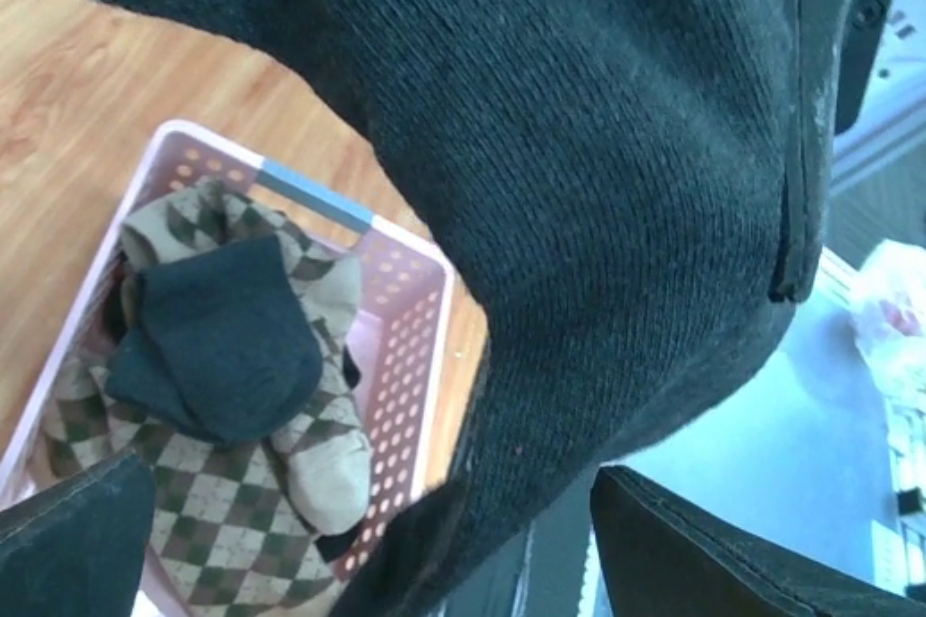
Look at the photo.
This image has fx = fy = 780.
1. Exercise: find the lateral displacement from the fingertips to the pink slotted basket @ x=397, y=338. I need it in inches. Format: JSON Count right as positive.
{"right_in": 0.5}
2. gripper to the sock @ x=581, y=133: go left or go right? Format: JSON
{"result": "right"}
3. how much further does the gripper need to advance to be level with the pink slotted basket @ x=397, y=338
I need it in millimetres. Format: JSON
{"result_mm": 286}
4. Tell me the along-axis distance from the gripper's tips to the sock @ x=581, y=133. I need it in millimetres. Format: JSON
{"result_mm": 15}
